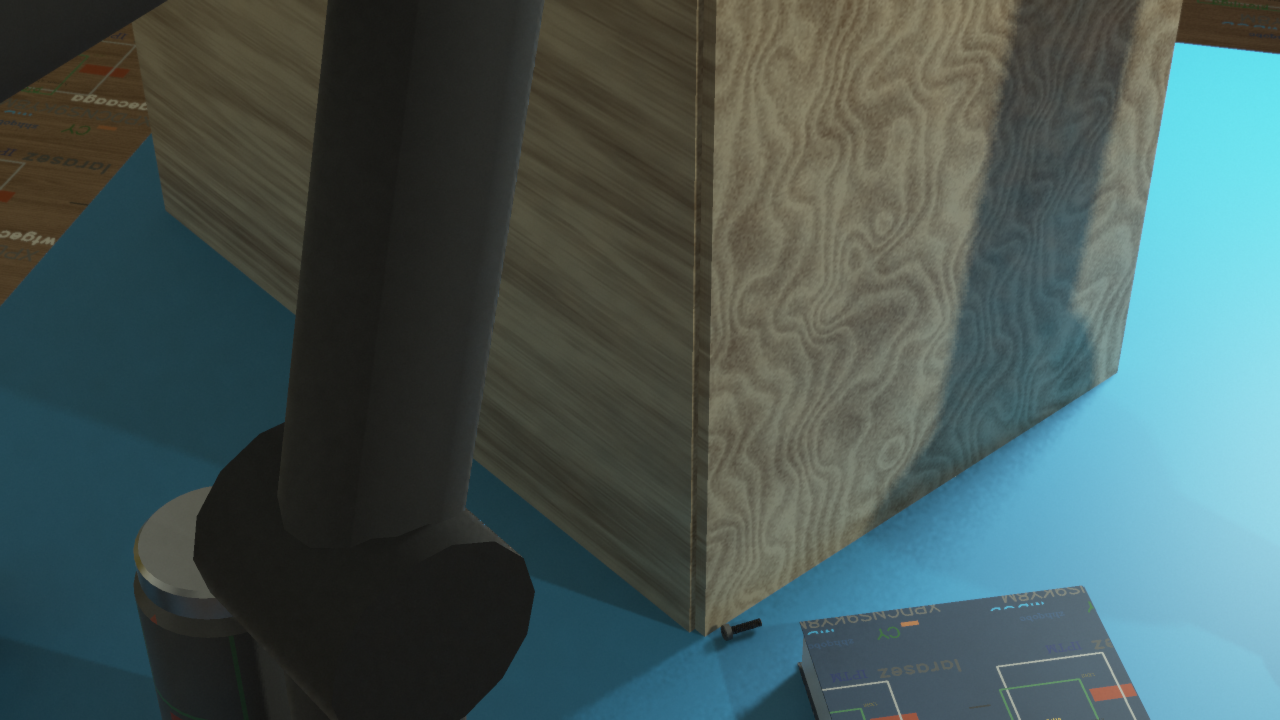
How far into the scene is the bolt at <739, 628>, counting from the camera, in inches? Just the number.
36.3

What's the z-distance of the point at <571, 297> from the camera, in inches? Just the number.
34.9

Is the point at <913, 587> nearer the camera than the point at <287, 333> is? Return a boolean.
true

